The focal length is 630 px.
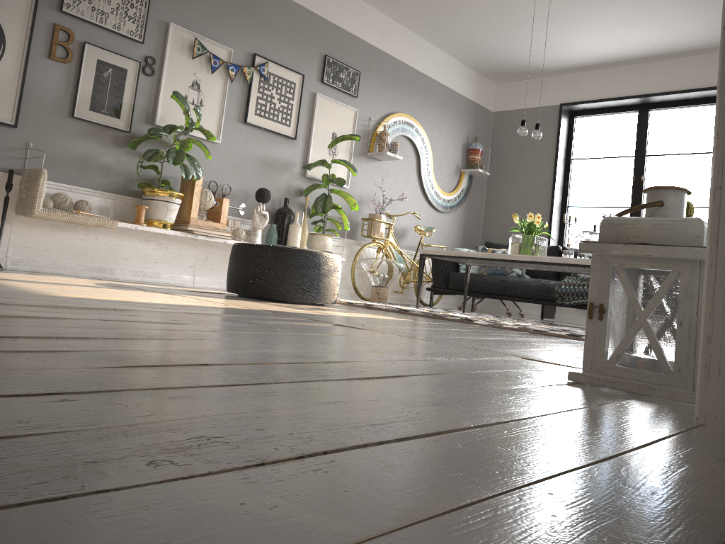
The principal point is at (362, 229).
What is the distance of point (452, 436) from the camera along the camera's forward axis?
74 cm

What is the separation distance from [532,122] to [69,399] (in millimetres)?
7732

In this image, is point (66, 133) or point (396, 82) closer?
point (66, 133)

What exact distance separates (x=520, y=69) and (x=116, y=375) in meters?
7.49

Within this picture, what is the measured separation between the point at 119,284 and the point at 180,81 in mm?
1854

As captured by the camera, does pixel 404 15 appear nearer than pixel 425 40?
Yes

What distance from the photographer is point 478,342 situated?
7.70ft

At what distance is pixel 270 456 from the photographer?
57cm

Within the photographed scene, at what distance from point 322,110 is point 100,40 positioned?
2.15 meters

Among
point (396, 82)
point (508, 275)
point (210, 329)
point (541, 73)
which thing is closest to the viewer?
point (210, 329)

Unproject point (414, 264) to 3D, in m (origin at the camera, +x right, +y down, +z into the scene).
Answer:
(0.59, 0.40, 7.10)

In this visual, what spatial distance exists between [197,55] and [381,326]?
314 centimetres

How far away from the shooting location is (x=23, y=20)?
13.0ft

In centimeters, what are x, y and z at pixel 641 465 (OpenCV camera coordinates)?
(32, 27, 71)

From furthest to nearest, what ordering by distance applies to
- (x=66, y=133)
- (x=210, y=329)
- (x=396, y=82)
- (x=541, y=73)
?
(x=541, y=73) > (x=396, y=82) > (x=66, y=133) > (x=210, y=329)

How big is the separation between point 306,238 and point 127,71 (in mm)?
1987

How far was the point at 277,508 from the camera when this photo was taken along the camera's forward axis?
17.6 inches

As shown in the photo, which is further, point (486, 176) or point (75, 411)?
point (486, 176)

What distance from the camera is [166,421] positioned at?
2.13 feet

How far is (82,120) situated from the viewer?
4.24 m

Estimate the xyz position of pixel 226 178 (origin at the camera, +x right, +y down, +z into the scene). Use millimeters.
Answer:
(-1118, -421, 5165)

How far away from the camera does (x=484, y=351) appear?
1967 mm

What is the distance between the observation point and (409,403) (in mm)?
899
